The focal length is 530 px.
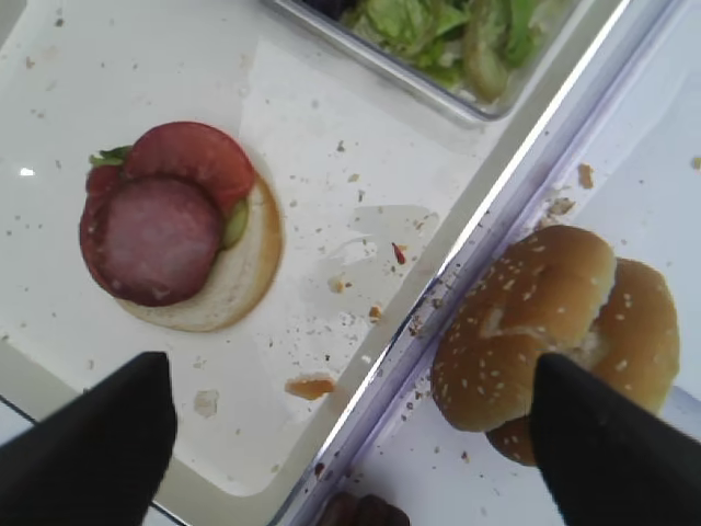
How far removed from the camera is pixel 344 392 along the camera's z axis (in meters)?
0.255

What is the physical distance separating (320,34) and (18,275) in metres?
0.192

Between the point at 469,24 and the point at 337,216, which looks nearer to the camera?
the point at 469,24

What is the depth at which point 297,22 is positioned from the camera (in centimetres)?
25.2

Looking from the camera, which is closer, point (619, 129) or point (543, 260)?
point (543, 260)

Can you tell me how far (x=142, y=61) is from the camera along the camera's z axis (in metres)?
0.262

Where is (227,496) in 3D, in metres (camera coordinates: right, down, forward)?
(-0.062, 0.123, 0.266)

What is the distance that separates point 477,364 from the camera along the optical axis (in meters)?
0.177

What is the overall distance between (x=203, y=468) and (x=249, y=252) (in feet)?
0.371

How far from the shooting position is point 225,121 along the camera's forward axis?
10.20 inches

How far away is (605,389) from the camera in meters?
0.100

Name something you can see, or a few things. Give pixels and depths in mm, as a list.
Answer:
- meat patty [153,236]: 230 mm

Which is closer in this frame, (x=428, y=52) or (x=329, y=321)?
(x=428, y=52)

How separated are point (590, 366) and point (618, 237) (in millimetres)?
94

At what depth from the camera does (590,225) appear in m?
0.247

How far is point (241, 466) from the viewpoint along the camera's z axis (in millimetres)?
266

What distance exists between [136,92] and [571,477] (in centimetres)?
24.9

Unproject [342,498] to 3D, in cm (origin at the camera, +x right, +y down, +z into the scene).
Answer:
(-0.5, 11.4, 24.5)
